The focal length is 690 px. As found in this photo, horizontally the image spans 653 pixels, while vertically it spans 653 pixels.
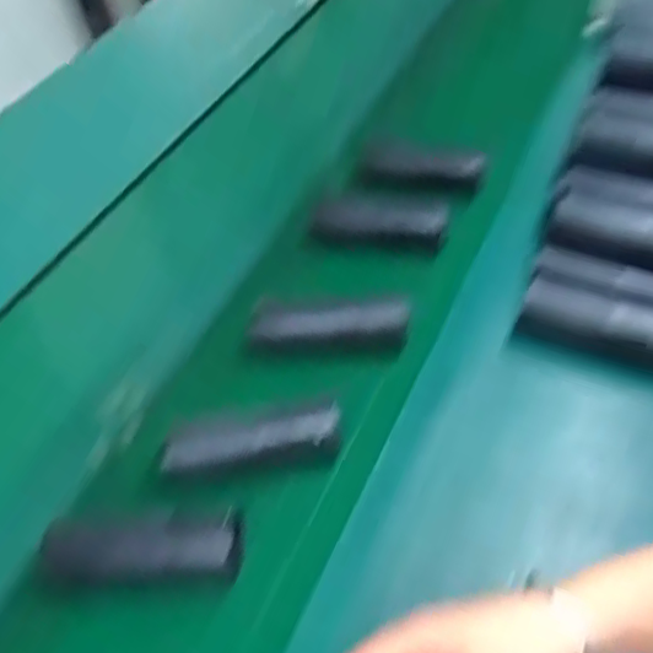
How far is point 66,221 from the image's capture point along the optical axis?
1874 millimetres

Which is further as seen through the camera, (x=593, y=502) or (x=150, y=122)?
(x=150, y=122)

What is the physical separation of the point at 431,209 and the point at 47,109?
1280mm

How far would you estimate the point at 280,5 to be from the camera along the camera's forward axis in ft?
5.119

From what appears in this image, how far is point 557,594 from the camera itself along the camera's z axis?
0.351 meters

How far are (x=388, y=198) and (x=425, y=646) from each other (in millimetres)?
637

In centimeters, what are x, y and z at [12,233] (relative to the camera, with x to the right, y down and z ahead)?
(-84.5, -25.0, 185.4)

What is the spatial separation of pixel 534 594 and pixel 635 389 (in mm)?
389

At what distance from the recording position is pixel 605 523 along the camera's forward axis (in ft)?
1.991

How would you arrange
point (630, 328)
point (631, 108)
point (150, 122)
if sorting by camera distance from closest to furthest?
point (630, 328) → point (631, 108) → point (150, 122)

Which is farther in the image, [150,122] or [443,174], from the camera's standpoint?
[150,122]

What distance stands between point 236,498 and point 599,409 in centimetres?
36.6

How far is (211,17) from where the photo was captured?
1.614 m

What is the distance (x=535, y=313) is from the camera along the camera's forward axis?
0.719 metres

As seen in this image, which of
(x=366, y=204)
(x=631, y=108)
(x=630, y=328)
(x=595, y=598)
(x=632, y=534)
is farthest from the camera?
(x=366, y=204)

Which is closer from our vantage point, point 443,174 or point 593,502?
point 593,502

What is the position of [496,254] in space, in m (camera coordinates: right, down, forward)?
(0.206, -0.087, 0.836)

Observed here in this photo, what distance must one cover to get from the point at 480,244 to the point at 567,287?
17.4 cm

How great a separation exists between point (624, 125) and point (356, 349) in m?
0.378

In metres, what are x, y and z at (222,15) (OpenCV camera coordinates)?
(-0.242, -0.726, 1.607)

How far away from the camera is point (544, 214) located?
781 millimetres

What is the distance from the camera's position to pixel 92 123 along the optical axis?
5.887 ft

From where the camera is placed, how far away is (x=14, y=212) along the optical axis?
183.1cm
